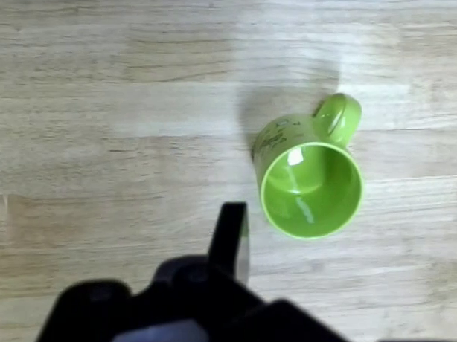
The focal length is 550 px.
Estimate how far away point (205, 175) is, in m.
0.524
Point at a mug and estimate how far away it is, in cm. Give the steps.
Pixel: (311, 193)
Opposite edges: (306, 115), (308, 238)
Size in the image = √((308 - 306)² + (238 - 115)²) = 123 px
True size ≈ 11.1 cm
Depth = focal length · true size / size in the image = 550 · 11.1 / 123 = 49.6 cm
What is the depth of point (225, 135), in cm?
51.4
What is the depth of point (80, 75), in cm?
48.0
